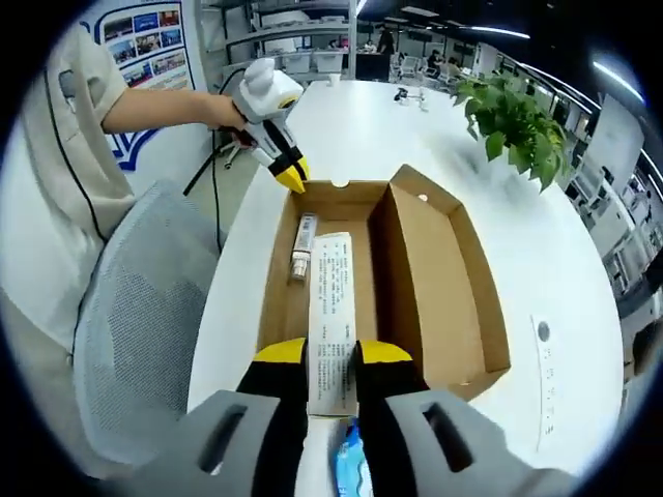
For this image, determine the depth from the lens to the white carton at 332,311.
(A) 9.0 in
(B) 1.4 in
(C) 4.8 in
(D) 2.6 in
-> C
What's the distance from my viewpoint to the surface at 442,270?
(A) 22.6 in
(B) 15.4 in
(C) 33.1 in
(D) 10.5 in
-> D
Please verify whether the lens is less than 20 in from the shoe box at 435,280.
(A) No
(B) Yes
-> B
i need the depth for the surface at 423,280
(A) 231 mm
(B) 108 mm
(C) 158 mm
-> A
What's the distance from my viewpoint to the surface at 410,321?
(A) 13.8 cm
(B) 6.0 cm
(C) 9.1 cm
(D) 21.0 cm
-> D
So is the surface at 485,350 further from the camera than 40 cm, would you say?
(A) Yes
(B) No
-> B
